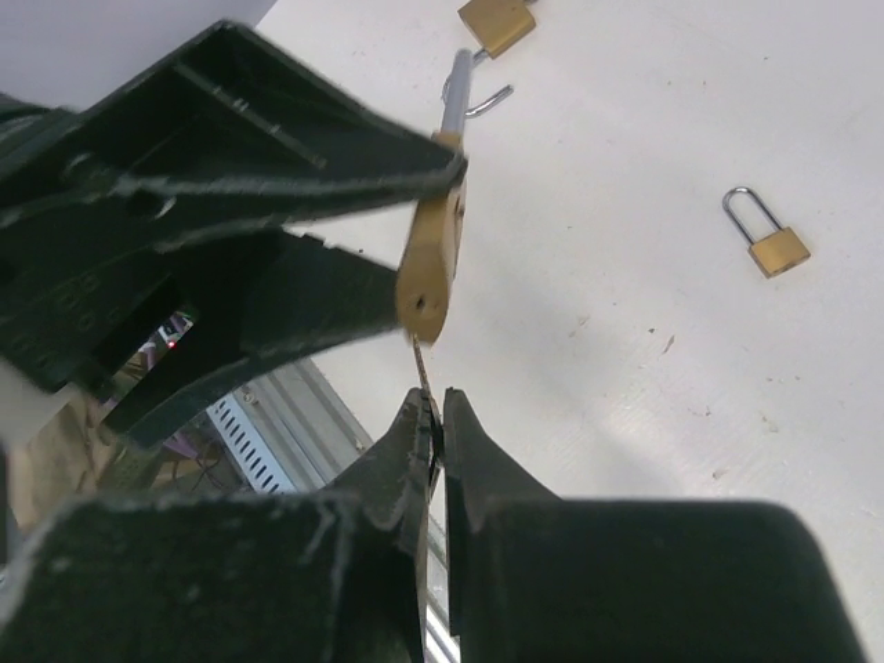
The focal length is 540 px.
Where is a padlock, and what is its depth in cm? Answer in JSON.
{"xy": [781, 249], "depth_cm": 38.0}
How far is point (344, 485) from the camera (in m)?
0.082
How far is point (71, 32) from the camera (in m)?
0.611
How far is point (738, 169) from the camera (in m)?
0.411
